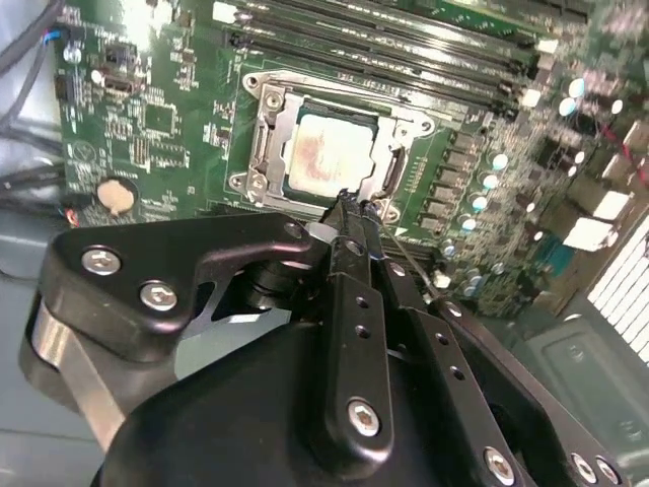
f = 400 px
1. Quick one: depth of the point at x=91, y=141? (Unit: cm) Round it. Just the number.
22
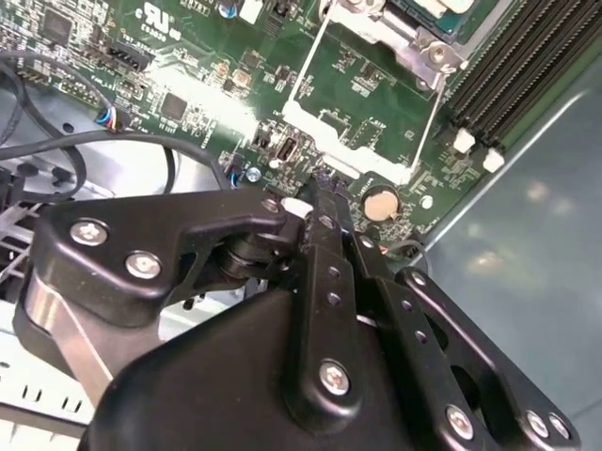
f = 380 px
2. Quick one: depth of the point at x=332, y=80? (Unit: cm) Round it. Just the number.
18
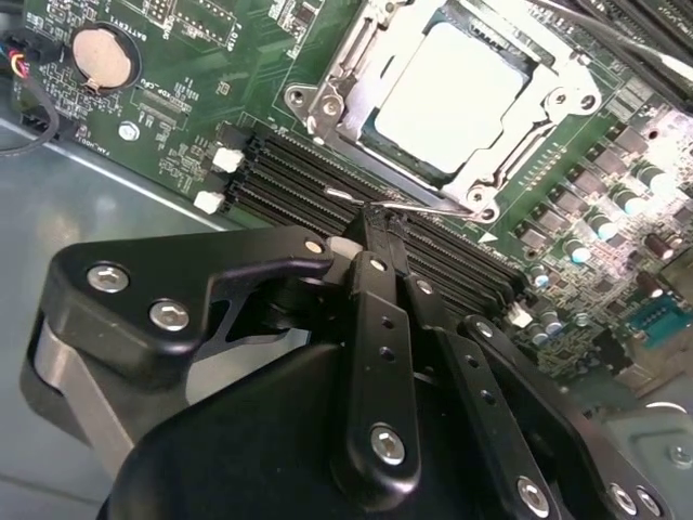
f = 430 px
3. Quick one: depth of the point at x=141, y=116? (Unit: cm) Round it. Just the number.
17
